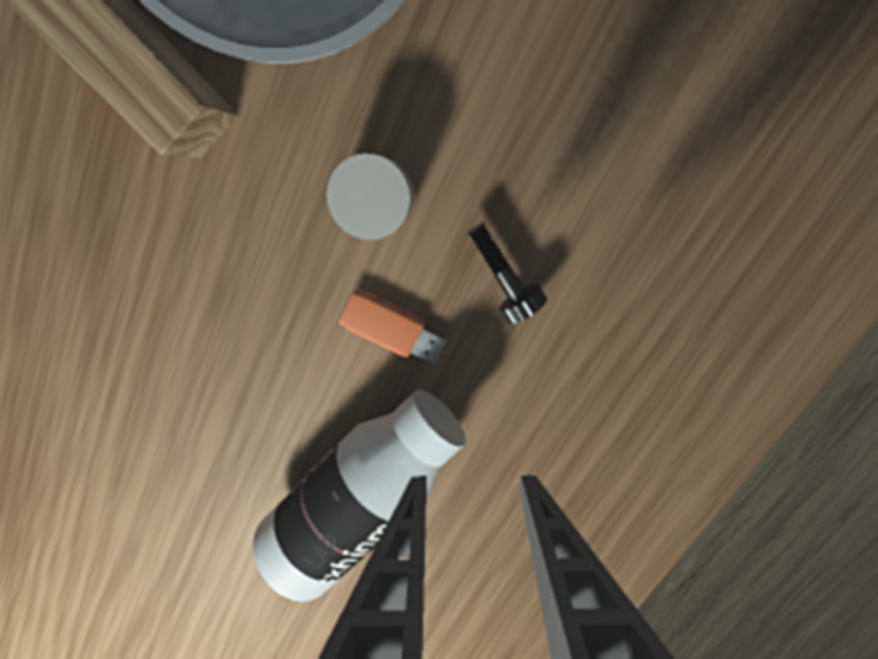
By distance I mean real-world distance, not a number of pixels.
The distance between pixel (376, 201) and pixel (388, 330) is 5.7 cm.
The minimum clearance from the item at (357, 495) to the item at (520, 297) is 4.6 cm.
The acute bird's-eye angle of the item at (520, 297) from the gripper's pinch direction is 57 degrees.
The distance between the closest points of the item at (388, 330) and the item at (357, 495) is 1.2 cm.
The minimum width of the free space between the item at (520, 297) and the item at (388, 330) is 2.6 cm.
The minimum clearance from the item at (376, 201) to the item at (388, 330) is 2.5 cm.
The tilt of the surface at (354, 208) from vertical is 90 degrees.
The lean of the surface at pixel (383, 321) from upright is 90 degrees.
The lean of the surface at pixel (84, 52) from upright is 90 degrees.
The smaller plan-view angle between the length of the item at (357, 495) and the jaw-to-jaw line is 46 degrees.
